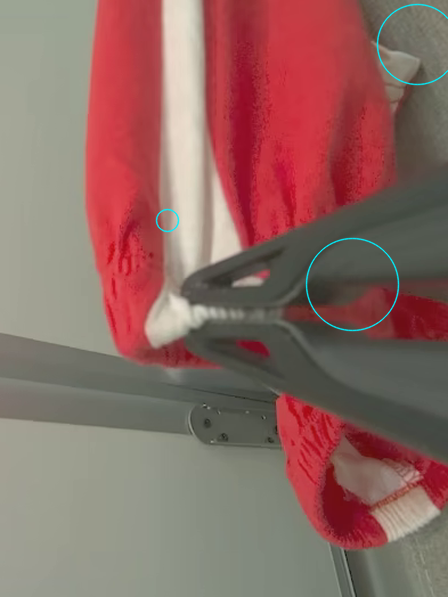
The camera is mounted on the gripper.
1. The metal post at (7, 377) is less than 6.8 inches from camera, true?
no
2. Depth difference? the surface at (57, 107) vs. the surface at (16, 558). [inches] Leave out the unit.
7.6
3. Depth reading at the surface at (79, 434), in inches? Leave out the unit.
14.9
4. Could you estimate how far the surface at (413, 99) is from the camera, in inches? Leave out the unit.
9.6
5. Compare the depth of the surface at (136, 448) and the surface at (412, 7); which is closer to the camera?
surface at (412, 7)
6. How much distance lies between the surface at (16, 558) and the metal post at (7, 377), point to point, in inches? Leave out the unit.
4.6
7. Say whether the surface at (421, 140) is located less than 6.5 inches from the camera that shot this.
no
